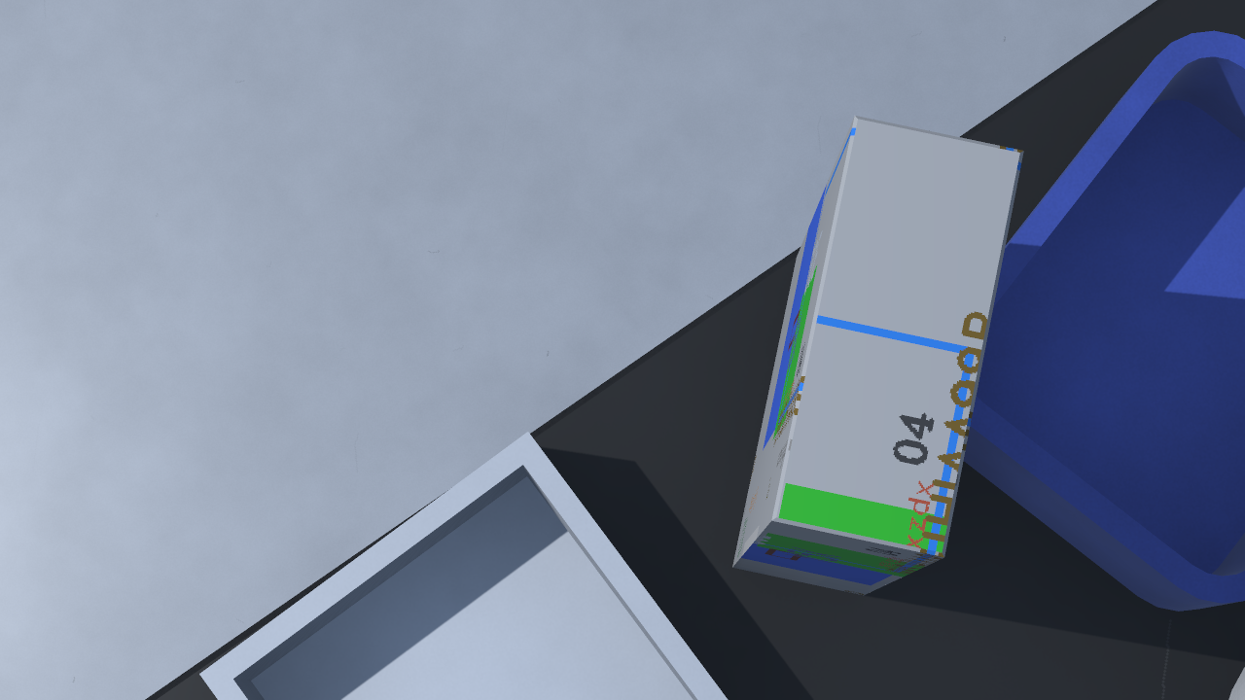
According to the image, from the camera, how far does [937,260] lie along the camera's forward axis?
1.793 ft

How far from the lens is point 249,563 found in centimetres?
135.2

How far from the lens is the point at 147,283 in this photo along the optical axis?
1.37 metres

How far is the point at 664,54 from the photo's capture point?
139.1 cm

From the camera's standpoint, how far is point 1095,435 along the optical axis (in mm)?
714

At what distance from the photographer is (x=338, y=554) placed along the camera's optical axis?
4.437 feet

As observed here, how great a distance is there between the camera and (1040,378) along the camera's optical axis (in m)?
0.72

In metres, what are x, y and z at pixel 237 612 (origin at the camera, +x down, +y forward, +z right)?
(0.137, 1.348, -0.200)

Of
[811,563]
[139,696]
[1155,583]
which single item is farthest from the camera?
[139,696]

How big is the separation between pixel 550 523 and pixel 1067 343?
151 millimetres

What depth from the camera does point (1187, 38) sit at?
0.68 meters

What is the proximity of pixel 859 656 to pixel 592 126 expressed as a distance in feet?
2.33

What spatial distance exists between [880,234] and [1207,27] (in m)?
0.23

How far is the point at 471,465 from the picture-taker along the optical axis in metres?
1.36

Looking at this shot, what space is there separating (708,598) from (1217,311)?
16.2cm

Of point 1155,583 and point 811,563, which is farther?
point 1155,583

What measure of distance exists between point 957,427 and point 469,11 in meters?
0.89

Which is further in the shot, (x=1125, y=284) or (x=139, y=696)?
(x=139, y=696)

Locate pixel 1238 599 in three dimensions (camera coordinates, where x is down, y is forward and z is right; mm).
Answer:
(64, 661, 157)

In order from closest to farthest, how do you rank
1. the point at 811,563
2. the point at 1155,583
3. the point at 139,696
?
the point at 811,563
the point at 1155,583
the point at 139,696

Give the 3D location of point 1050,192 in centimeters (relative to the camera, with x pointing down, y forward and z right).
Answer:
(-4.1, 67.5, 11.2)

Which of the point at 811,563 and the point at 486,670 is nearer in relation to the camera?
the point at 811,563

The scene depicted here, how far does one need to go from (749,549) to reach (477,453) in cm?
73.5
